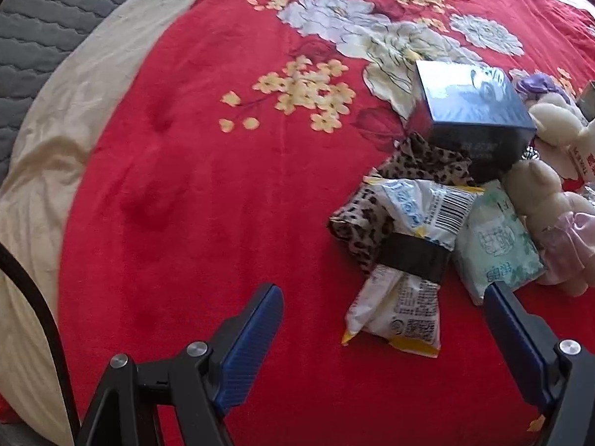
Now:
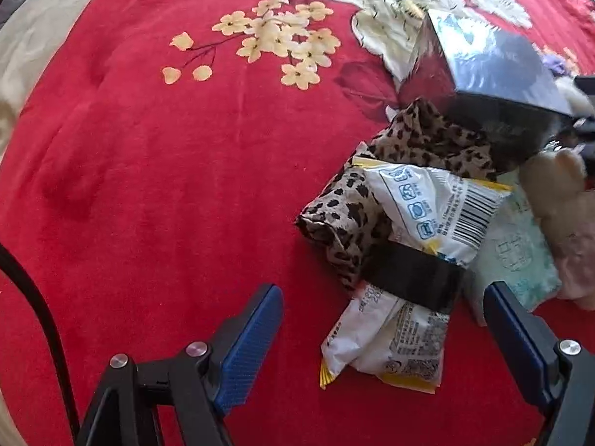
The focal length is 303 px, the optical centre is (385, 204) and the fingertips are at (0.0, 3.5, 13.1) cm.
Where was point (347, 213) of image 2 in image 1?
[361, 215]
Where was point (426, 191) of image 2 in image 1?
[415, 194]
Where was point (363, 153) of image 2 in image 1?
[373, 174]
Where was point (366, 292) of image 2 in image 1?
[376, 269]
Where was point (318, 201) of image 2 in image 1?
[342, 209]
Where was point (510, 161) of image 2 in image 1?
[499, 172]
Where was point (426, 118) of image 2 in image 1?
[417, 145]
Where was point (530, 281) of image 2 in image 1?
[512, 264]
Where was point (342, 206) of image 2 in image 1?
[358, 211]
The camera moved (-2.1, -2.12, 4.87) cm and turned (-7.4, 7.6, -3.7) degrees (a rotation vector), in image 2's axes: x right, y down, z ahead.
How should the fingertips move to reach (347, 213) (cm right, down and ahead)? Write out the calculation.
In image 1: (361, 215)
Lens distortion: small
Corrected for the turn = (361, 215) rotated by (7.4, -7.6, 3.7) degrees = (320, 173)
Shift in y = 173 - 213 = -40 px
Pixels from centre = 173 - 204 = -31 px
Depth = (focal length · move down - pixels from centre · move ahead) / shift = (303 · (-2.12) - (-31) · 4.87) / (-40) = (-642.36 - (-150.97)) / (-40) = -491.39 / (-40) = 12.3 cm
Right of the camera = (x - centre x) · depth / focal length = (347 - 385) · 12.3 / 303 = -1.5 cm
Down from the camera = (y - centre y) · depth / focal length = (213 - 204) · 12.3 / 303 = 0.4 cm
From the fingertips = (right, down, depth) - fingertips = (-1.5, 0.4, 12.3) - (0.0, 3.5, 13.1) = (-1.5, -3.1, -0.8) cm
Would closing now pinch that exact spot? no
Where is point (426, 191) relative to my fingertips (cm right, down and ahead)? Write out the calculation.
In image 1: (415, 194)
Lens distortion: small
Corrected for the turn = (415, 194) rotated by (7.4, -7.6, 3.7) degrees = (377, 155)
Shift in x = 377 - 426 = -49 px
Pixels from centre = 377 - 385 = -8 px
Depth = (focal length · move right - pixels from centre · move ahead) / shift = (303 · (-2.1) - (-8) · 4.87) / (-49) = (-636.3 - (-38.96)) / (-49) = -597.34 / (-49) = 12.2 cm
Right of the camera = (x - centre x) · depth / focal length = (426 - 385) · 12.2 / 303 = 1.7 cm
Down from the camera = (y - centre y) · depth / focal length = (191 - 204) · 12.2 / 303 = -0.5 cm
From the fingertips = (right, down, depth) - fingertips = (1.7, -0.5, 12.2) - (0.0, 3.5, 13.1) = (1.7, -4.0, -0.9) cm
Would closing now pinch that exact spot? no
